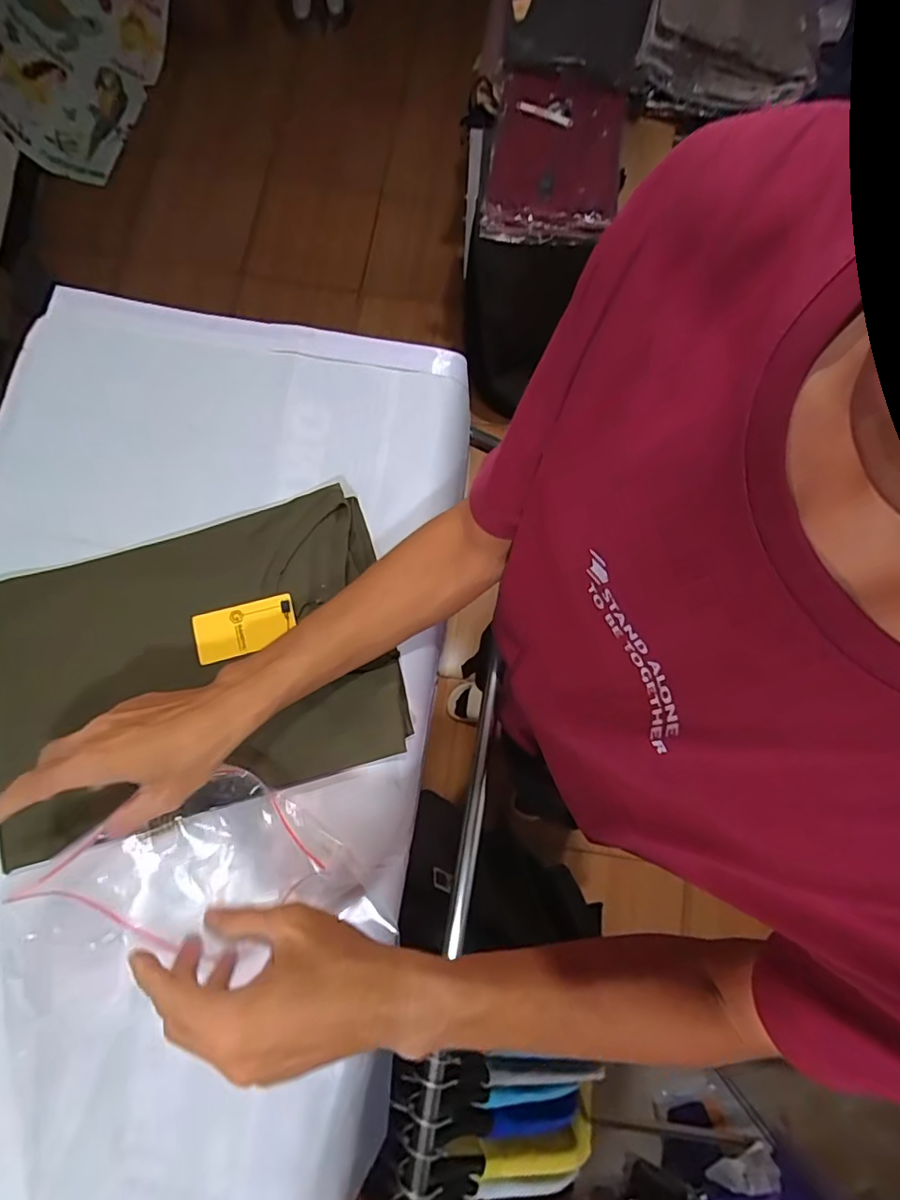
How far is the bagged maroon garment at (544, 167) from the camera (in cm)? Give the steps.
Endpoints: (548, 71), (548, 241)
Real size ≈ 36.2 cm
Apparent size = 241 - 71 = 170 px
Focal length ≈ 530 px
Distance = focal length * real size / apparent size = 530 * 36.2 / 170 = 112.9 cm
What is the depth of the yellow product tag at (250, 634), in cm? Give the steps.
Endpoints: (194, 642), (295, 617)
Real size ≈ 9.4 cm
Apparent size = sqrt((295 - 194)^2 + (642 - 617)^2) = 104 px
Distance = focal length * real size / apparent size = 530 * 9.4 / 104 = 47.9 cm
